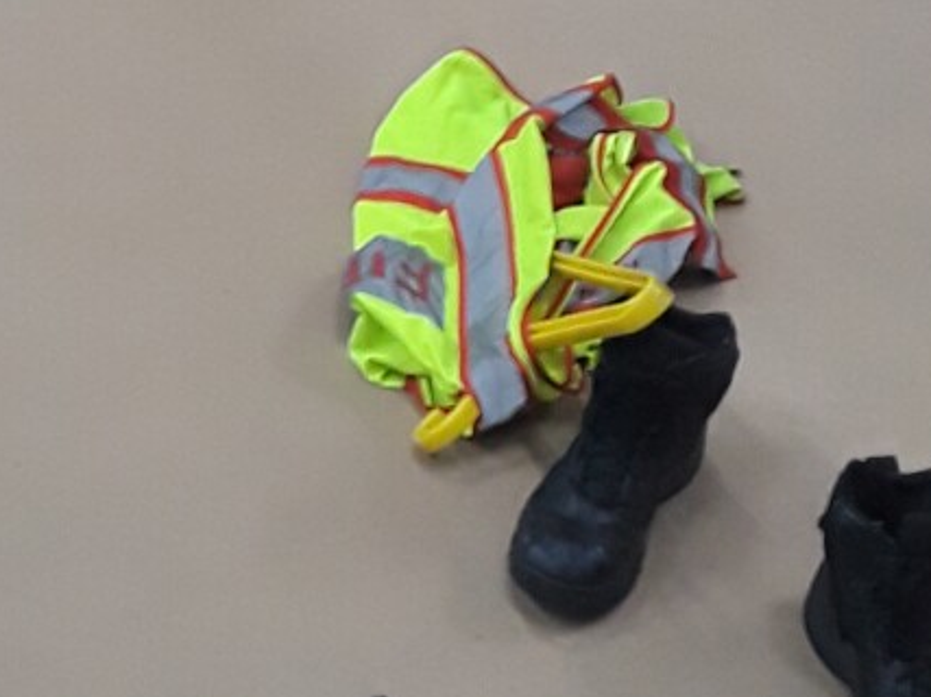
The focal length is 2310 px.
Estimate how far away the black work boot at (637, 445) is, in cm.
227.3
